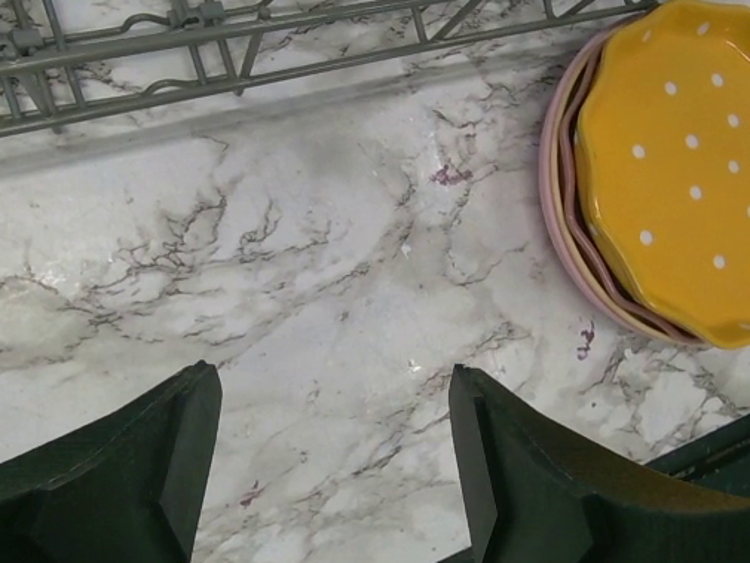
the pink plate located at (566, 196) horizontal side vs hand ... right
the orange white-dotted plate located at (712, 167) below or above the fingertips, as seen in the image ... above
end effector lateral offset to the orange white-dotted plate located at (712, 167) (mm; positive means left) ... -208
